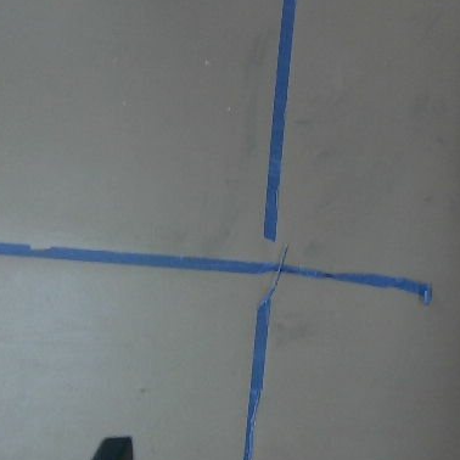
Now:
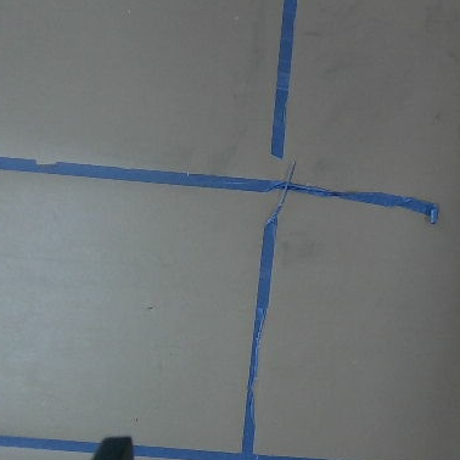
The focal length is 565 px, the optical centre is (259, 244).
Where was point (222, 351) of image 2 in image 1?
[215, 434]
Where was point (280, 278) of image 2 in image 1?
[274, 359]
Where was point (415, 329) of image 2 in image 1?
[411, 410]
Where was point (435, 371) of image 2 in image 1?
[432, 453]
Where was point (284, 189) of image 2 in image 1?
[277, 271]
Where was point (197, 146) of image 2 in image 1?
[190, 230]
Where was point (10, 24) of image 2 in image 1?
[7, 114]
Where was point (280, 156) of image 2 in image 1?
[273, 239]
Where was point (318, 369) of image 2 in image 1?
[313, 452]
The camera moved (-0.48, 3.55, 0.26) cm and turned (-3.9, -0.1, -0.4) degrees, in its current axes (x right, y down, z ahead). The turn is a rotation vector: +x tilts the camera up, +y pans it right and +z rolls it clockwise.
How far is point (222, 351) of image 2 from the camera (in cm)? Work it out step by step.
Same point in image 1: (215, 434)
Lens distortion: small
Corrected for the turn = (215, 434) rotated by (3.9, 0.1, 0.4) degrees = (216, 392)
Disparity in y = 392 - 351 = 41 px
Pixels from centre = 392 - 244 = 148 px
Depth = (focal length * move down - pixels from centre * move ahead) / disparity = (565 * 3.55 - 148 * 0.26) / 41 = (2005.75 - 38.48) / 41 = 1967.27 / 41 = 48.0 cm
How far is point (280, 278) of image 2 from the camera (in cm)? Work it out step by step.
Same point in image 1: (274, 359)
Lens distortion: small
Corrected for the turn = (274, 359) rotated by (3.9, 0.1, 0.4) degrees = (274, 320)
Disparity in y = 320 - 278 = 42 px
Pixels from centre = 320 - 244 = 76 px
Depth = (focal length * move down - pixels from centre * move ahead) / disparity = (565 * 3.55 - 76 * 0.26) / 42 = (2005.75 - 19.76) / 42 = 1985.99 / 42 = 47.3 cm
